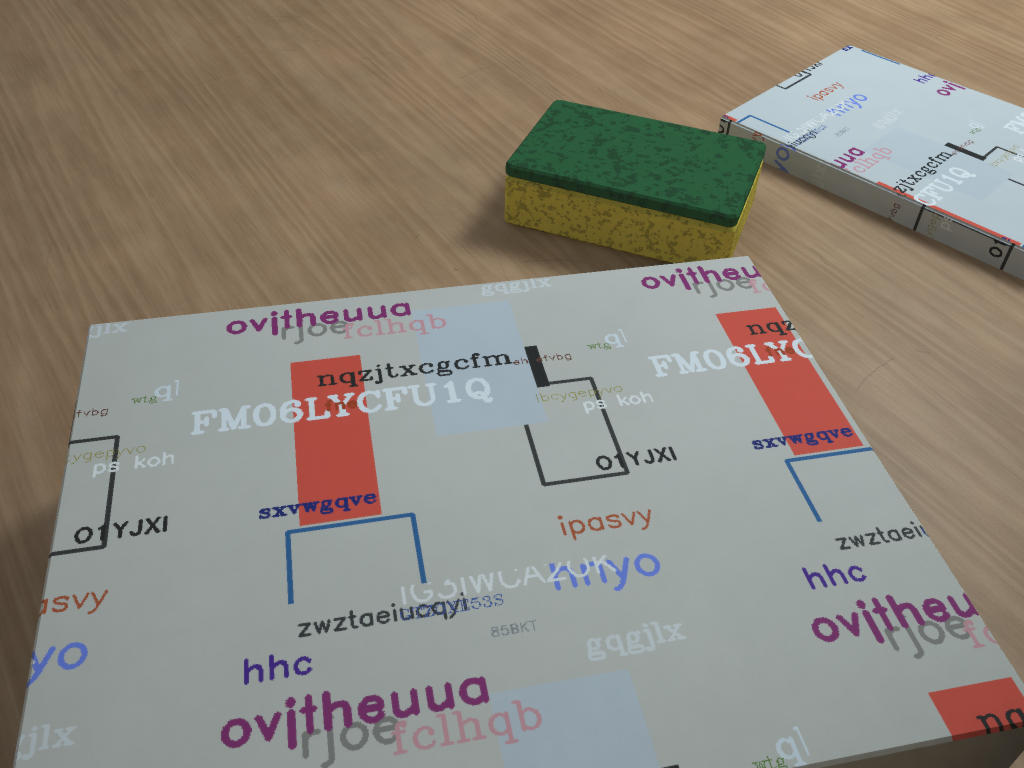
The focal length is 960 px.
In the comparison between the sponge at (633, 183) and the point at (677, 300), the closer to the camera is the point at (677, 300).
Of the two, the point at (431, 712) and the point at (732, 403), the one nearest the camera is the point at (431, 712).
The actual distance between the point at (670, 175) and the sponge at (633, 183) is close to 1.8 centimeters.
